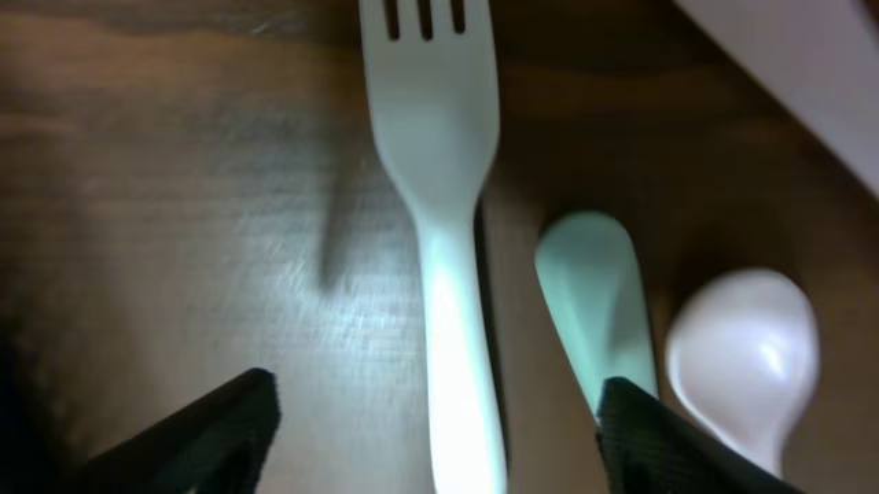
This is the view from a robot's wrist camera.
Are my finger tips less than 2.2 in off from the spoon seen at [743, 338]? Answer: No
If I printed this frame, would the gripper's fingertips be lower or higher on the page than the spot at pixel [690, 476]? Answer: Higher
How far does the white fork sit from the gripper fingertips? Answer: About 3 in
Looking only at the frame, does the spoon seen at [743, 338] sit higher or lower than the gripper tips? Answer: Higher
